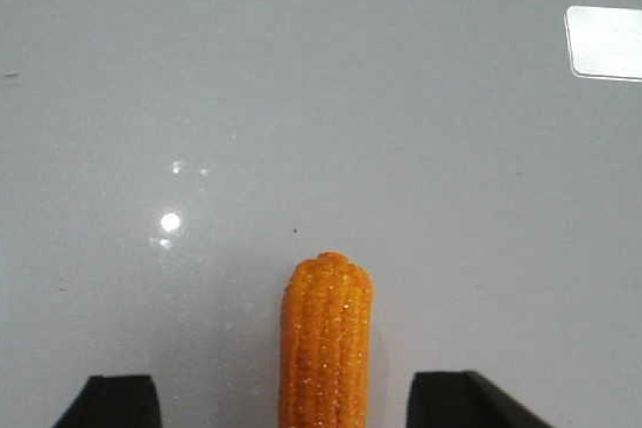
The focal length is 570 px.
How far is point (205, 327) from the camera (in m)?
0.321
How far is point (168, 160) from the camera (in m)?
0.373
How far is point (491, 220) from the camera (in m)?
0.347
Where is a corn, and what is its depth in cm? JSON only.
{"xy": [326, 303], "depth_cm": 27.8}
